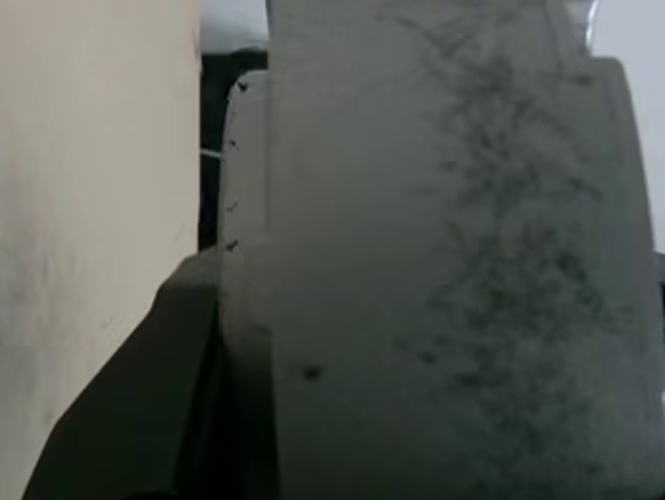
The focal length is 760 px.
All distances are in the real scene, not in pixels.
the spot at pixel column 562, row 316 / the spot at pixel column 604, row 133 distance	1.6 centimetres.
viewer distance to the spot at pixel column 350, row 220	6.1 centimetres.
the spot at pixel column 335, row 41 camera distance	7.0 centimetres.
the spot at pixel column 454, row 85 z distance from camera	6.5 centimetres.
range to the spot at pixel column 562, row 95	6.4 centimetres.
